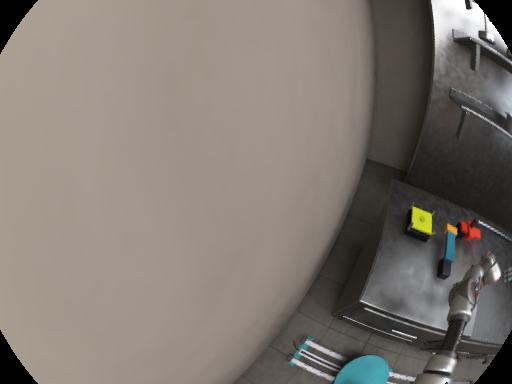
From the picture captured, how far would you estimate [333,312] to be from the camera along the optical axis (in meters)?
1.082

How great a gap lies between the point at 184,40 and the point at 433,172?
2156mm

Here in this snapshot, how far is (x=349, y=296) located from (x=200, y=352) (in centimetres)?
102.1

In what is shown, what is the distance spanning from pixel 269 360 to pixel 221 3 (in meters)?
1.801

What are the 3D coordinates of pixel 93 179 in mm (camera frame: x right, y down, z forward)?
(-88, -7, 65)

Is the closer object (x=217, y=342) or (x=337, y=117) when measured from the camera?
(x=217, y=342)

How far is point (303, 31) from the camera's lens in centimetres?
16.0

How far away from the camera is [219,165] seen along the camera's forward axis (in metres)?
0.139

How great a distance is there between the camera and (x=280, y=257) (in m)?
0.341

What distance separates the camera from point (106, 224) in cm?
7.7

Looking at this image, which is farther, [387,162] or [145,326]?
[387,162]

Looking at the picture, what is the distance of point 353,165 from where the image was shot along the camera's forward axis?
0.926 metres

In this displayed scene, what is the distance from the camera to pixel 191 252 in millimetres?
142

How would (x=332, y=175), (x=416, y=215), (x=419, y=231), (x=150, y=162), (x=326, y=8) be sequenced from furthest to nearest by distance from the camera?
(x=416, y=215)
(x=419, y=231)
(x=332, y=175)
(x=326, y=8)
(x=150, y=162)

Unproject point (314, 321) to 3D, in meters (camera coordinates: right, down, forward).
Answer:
(0.503, 1.113, 1.159)

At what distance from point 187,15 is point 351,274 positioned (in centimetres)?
179.6

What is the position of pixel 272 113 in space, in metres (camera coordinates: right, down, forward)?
(0.017, -0.082, 0.171)

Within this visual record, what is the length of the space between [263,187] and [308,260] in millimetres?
570

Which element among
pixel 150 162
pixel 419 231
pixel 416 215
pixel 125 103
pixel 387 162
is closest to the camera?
pixel 125 103

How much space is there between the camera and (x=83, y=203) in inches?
2.47

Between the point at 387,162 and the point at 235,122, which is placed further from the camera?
the point at 387,162

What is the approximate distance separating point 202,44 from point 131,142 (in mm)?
80

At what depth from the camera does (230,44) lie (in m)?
0.100
